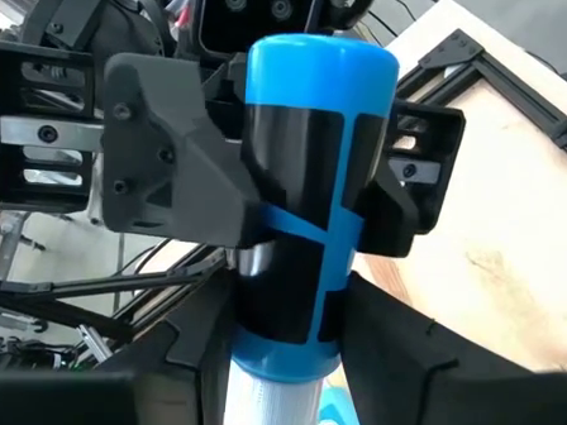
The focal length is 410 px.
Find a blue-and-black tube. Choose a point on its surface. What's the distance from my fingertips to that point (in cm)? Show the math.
Where the fingertips would meet: at (284, 286), depth ≈ 10.9 cm
Blue-and-black tube: at (323, 77), depth ≈ 8.3 cm
Ahead = object depth - fingertip depth = 8.3 - 10.9 = -2.6 cm
Right of the fingertips ≈ 0.5 cm
Down from the fingertips ≈ -4.7 cm
Distance = √(ahead² + right² + down²) = √((-2.6)² + 0.5² + (-4.7)²) = 5.4 cm
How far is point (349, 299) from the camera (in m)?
0.09
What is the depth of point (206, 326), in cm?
7.2
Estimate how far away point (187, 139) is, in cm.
10.1
